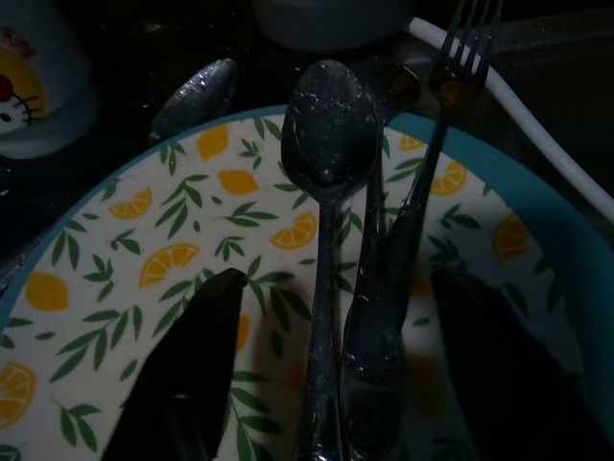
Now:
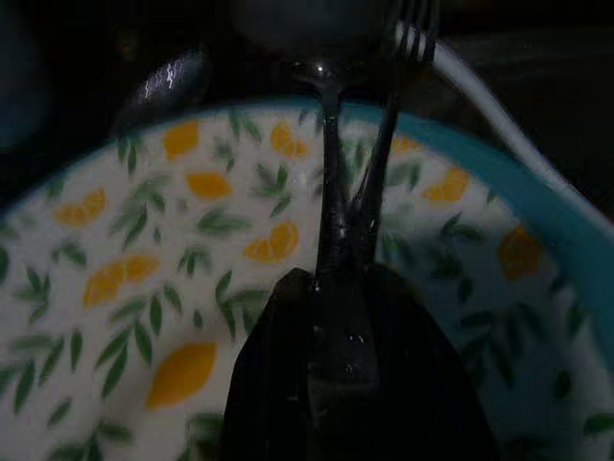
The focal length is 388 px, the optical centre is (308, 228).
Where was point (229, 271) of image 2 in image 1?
[258, 257]
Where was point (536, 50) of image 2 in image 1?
[552, 36]
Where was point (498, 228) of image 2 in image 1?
[492, 217]
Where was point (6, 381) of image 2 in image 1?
[85, 345]
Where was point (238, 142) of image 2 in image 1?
[263, 143]
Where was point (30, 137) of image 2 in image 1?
[81, 140]
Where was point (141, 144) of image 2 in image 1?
[179, 147]
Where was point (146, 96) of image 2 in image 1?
[181, 98]
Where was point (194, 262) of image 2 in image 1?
[228, 250]
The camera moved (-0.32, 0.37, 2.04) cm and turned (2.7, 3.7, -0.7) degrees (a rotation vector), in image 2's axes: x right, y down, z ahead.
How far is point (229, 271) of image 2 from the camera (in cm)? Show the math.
Match in image 1: (258, 257)
Lens distortion: small
Without the rotation = (258, 257) rotated by (-2.7, -3.7, 0.7) degrees = (232, 275)
Parallax in y = 275 - 271 = 4 px, too small to triangulate
Estimated depth ~ 12.5 cm
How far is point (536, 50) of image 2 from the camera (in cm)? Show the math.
Match in image 1: (552, 36)
Lens distortion: small
Without the rotation = (552, 36) rotated by (-2.7, -3.7, 0.7) degrees = (516, 67)
Parallax in x = 516 - 536 = -20 px
Pixels from centre = 516 - 308 = 208 px
Depth = (focal length * move right - pixels from centre * move ahead) / parallax = (388 * (-0.32) - 208 * 2.04) / (-20) = (-124.16 - 424.32) / (-20) = -548.48 / (-20) = 27.4 cm
